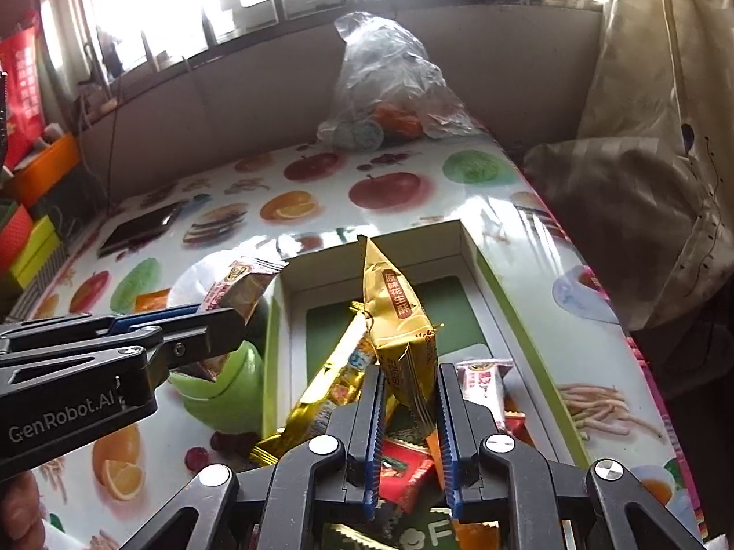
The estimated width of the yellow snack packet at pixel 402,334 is 0.019 m.
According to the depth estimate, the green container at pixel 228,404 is 0.173 m from the camera.
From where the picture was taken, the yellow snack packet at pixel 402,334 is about 0.108 m away.
